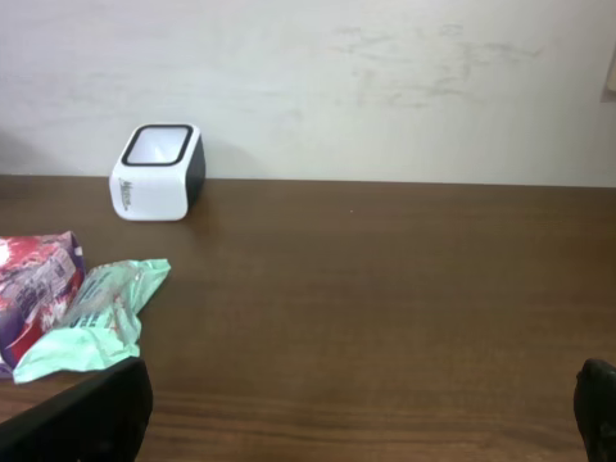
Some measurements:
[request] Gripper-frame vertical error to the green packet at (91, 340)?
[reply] down 4.9 inches
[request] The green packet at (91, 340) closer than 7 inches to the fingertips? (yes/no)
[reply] no
